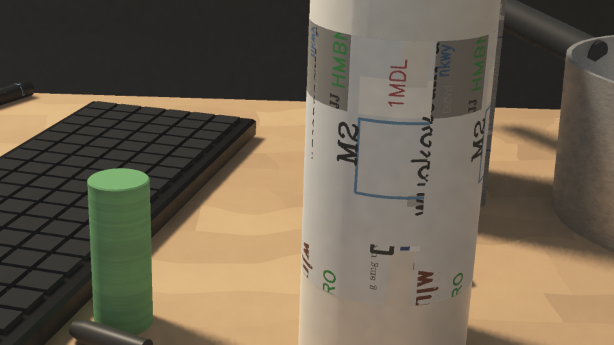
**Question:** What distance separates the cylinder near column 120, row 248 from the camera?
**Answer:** I'd say 17.2 inches.

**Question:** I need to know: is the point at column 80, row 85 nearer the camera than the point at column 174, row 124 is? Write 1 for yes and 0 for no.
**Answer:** 0

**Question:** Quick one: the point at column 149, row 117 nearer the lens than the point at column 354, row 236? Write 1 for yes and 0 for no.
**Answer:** 0

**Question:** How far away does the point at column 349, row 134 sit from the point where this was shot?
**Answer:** Approximately 15.2 inches.

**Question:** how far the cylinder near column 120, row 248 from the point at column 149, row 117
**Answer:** I'd say 11.0 inches.

